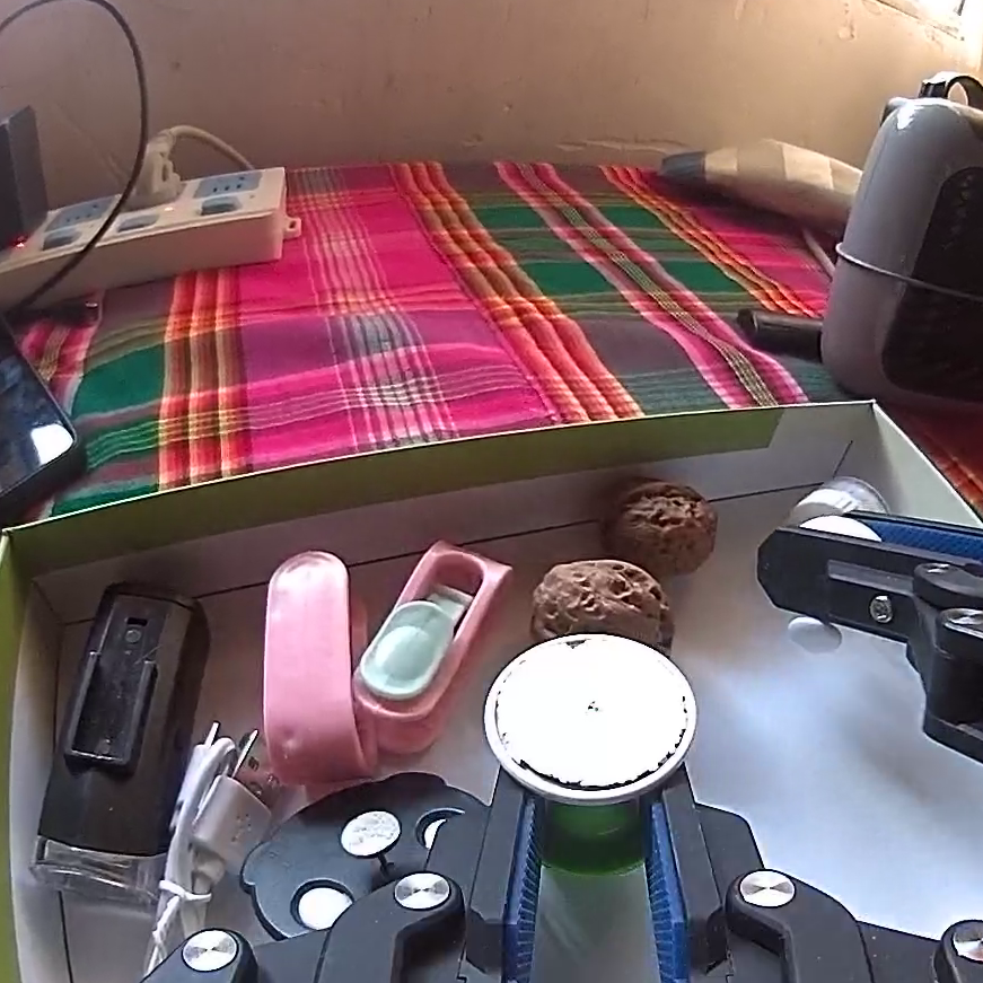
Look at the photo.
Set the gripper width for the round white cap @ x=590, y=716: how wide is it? 3.4 cm
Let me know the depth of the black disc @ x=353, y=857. 9.7 cm
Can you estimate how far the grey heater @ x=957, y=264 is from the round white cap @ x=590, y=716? 22.1 cm
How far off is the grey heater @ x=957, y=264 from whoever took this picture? 21.3 cm
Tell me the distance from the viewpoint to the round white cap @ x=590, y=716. 10.8 cm
